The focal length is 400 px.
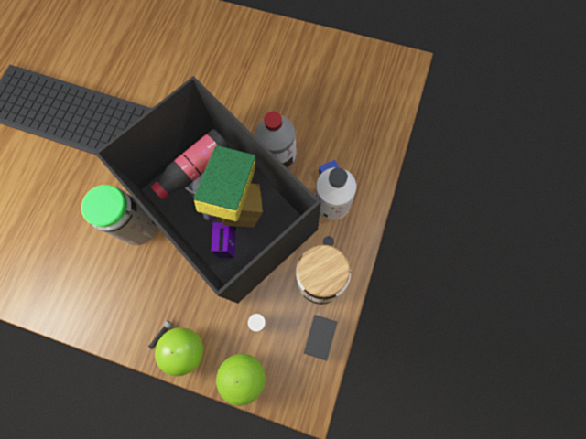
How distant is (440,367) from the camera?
55.25 inches

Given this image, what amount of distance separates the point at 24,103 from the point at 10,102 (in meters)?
0.031

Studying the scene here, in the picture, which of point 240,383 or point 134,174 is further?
point 134,174

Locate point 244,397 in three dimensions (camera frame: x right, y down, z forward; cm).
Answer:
(-7.6, 27.5, 61.0)

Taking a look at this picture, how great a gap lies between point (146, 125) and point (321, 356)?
1.571ft

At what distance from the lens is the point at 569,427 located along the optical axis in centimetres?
133.9

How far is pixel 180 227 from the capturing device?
2.470ft

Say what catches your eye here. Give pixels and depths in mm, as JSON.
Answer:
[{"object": "box", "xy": [222, 240], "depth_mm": 671}, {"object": "bottle", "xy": [278, 137], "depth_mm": 669}]

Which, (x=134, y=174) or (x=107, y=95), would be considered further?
(x=107, y=95)

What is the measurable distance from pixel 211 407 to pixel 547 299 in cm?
127.8

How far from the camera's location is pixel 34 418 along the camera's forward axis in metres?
1.404

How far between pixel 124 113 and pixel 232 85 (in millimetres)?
226

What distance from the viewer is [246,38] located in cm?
86.7

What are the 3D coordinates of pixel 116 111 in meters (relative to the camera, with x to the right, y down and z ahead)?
(-0.361, -0.222, 0.810)

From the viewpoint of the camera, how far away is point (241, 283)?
0.606m

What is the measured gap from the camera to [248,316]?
2.319 feet

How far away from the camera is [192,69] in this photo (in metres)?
0.850

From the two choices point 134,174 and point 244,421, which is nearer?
point 134,174
